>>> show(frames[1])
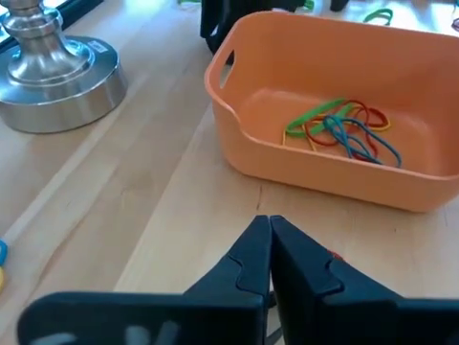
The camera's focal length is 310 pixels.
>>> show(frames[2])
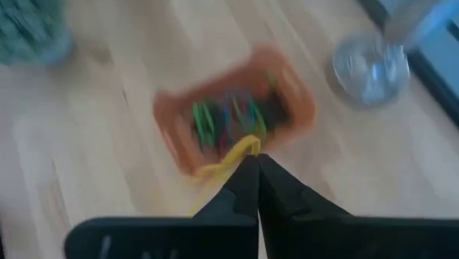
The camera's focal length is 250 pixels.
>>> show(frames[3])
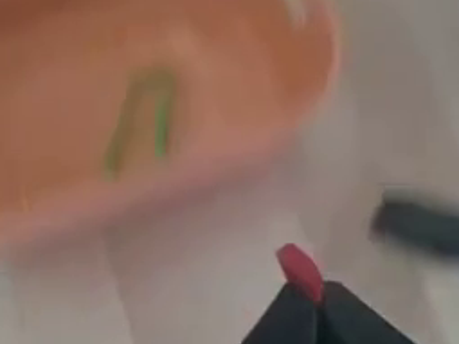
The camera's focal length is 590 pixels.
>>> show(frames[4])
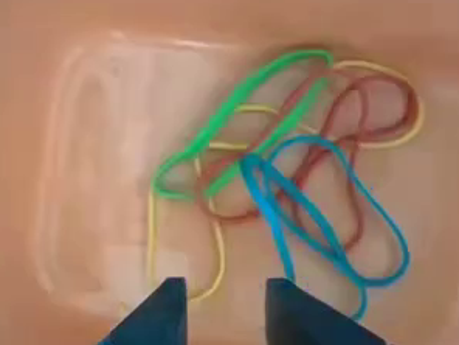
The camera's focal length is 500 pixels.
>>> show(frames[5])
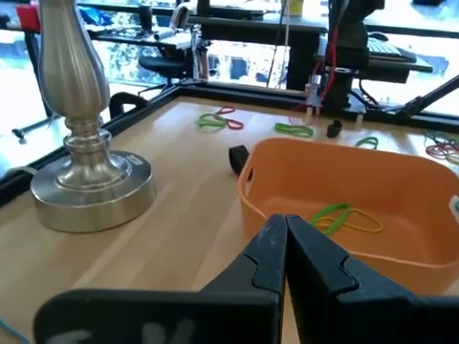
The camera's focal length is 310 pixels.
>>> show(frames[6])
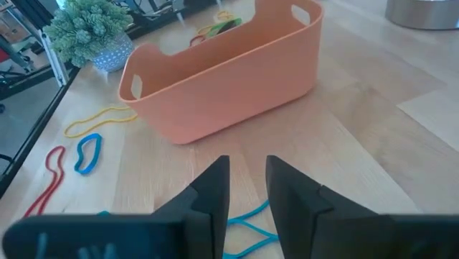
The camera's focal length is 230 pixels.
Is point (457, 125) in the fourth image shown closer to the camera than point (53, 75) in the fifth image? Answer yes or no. Yes.
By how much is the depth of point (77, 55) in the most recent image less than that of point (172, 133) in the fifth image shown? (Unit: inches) 4.3 inches.
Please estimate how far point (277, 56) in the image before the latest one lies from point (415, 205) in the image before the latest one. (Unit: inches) 32.3 inches.
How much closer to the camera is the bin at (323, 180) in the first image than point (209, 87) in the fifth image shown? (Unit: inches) 21.2 inches.
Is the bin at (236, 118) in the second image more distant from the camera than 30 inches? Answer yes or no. No.
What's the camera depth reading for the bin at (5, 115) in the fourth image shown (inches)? 6.6 inches.
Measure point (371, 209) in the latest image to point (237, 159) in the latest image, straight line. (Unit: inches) 4.5 inches.
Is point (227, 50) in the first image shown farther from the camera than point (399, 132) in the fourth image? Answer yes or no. Yes.
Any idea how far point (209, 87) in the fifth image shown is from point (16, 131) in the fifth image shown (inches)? 96.3 inches.
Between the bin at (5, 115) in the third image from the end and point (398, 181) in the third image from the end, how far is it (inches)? 5.7 inches.
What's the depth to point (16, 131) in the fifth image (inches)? 100.9 inches.
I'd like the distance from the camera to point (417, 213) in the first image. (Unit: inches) 9.2 inches.
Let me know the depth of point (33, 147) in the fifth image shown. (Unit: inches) 92.1 inches.
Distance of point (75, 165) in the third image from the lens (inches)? 11.9 inches.
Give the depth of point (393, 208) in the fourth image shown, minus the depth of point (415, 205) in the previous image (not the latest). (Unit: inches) -4.9 inches.
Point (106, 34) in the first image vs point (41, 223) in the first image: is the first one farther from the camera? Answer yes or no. Yes.
